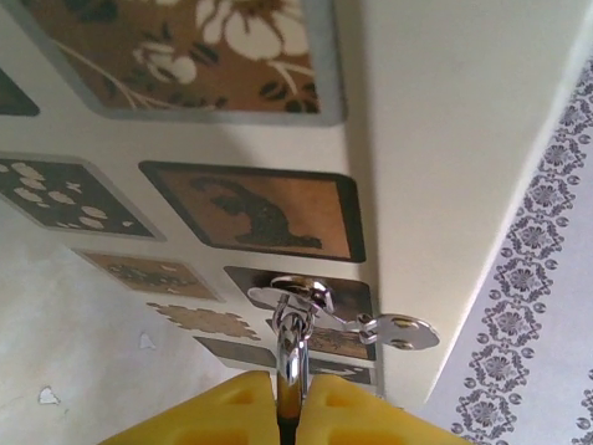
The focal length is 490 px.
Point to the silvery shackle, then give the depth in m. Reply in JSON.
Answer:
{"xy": [290, 300], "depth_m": 0.092}

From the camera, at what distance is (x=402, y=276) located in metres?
0.080

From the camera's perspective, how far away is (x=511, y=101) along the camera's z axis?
44 millimetres

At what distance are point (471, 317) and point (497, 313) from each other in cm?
3.3

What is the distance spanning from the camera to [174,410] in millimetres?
75

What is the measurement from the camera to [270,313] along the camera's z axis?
118 millimetres

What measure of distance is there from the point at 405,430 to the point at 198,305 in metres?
0.072

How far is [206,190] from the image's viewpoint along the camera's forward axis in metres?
0.071

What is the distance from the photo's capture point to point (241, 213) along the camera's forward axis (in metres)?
0.074

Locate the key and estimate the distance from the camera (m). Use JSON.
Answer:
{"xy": [398, 331], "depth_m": 0.103}

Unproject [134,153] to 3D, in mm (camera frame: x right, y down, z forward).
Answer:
(-22, -9, 66)

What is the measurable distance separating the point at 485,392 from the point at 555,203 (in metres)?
0.267

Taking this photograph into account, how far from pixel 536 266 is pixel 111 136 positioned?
0.680 m

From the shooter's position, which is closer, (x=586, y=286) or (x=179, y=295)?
(x=179, y=295)

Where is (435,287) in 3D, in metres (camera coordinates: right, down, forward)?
(0.023, 0.011, 0.081)

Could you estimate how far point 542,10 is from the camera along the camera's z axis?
0.118 feet

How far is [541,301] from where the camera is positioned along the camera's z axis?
2.092 feet

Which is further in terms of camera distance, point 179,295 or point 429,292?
point 179,295

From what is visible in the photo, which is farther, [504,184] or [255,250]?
[255,250]
